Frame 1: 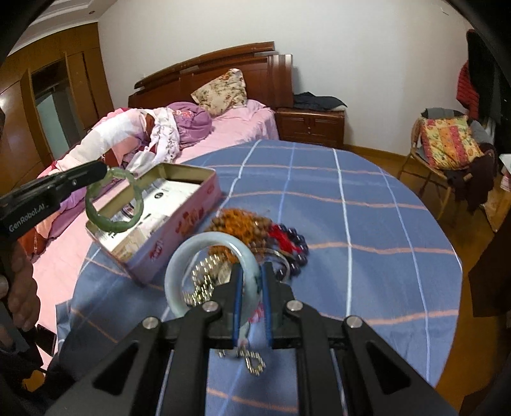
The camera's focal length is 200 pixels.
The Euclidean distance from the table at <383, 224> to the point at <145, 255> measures 302 millimeters.
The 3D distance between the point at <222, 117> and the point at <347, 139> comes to 1156 millimeters.
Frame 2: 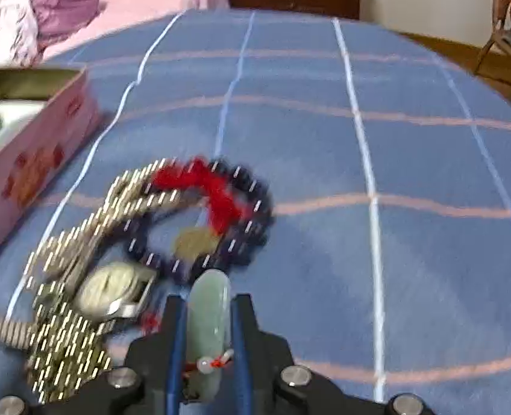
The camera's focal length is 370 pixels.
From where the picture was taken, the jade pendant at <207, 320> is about 110 millimeters away.
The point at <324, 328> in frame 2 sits 152 millimeters from the camera.
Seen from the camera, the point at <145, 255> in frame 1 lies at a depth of 199 millimeters.
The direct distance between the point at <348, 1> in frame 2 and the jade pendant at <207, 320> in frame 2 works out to 1436 millimeters.
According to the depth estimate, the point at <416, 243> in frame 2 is 172 millimeters from the camera.
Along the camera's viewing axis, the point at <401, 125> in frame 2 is 237 millimeters out.
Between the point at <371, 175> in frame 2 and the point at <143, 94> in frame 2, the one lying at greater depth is the point at <143, 94> in frame 2.
